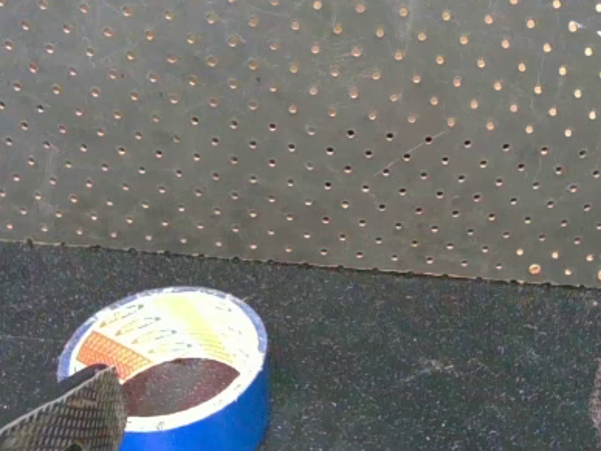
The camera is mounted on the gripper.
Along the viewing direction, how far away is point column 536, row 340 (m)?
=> ~0.314 metres
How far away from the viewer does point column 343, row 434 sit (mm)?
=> ~263 millimetres
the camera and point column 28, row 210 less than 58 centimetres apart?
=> yep
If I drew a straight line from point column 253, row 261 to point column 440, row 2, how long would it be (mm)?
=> ~222 millimetres
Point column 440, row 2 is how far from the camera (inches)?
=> ~11.2 inches
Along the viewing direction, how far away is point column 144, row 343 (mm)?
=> ~291 millimetres
